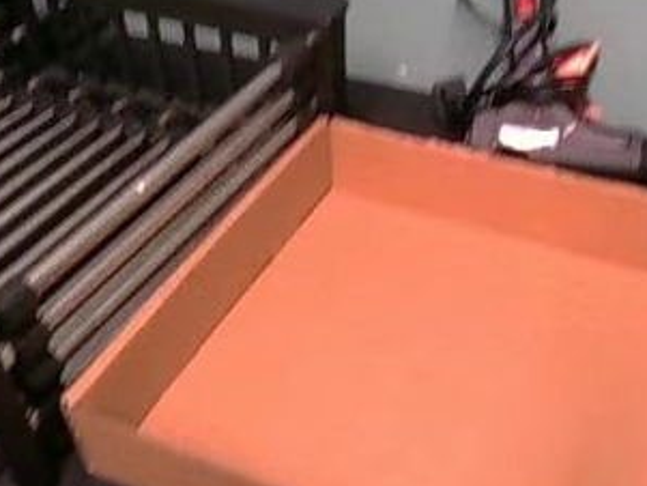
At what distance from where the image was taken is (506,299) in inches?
14.44

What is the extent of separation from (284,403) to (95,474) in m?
0.07

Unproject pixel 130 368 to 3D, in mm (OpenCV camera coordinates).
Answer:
(-70, 46, 308)

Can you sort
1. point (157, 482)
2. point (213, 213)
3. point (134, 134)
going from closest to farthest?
1. point (157, 482)
2. point (213, 213)
3. point (134, 134)

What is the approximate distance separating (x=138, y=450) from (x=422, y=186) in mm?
198

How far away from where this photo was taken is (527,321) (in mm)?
355

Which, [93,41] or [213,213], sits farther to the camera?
[93,41]

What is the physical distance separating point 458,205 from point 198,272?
13.5cm

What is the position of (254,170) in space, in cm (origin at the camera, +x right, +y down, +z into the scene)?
(-3.0, -3.1, 38.1)

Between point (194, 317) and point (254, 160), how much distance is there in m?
0.08

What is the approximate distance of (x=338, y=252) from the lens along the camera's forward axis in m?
0.40

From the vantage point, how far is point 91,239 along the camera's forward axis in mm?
293

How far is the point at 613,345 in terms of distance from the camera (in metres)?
0.34

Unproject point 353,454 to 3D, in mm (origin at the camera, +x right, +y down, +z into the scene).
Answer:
(11, 78, 304)

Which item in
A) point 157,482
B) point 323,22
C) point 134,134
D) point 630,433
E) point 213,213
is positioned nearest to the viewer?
point 157,482

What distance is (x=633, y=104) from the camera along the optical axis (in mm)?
459

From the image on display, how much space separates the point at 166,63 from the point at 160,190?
0.15m

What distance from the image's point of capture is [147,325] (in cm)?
31.2

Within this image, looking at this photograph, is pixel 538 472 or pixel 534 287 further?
pixel 534 287

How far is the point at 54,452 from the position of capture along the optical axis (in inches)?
11.79

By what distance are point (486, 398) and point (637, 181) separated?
163 millimetres

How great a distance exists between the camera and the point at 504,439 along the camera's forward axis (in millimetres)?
305

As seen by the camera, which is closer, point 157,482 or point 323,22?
point 157,482
